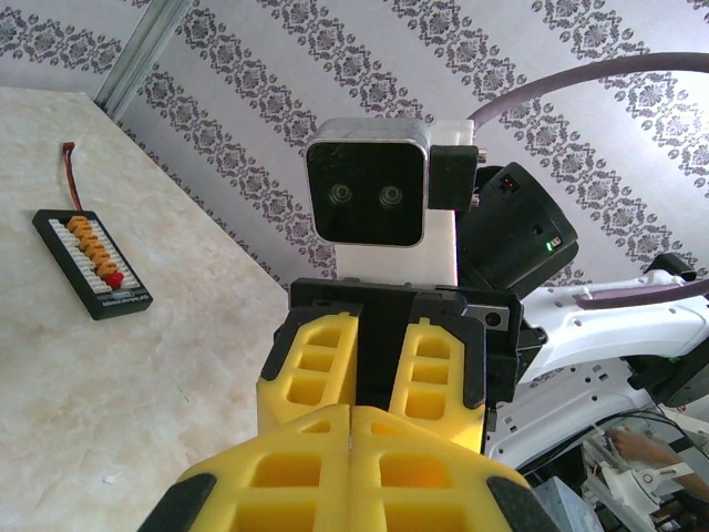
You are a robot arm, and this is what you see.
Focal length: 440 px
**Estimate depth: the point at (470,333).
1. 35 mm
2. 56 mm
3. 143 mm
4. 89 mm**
3

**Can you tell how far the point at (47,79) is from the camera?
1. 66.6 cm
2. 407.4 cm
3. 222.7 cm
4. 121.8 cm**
1

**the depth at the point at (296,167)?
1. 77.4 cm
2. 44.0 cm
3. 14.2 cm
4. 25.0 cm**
1

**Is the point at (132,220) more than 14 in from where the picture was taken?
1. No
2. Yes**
2

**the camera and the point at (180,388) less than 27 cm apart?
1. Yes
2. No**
2

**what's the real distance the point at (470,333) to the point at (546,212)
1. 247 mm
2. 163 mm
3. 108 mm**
3

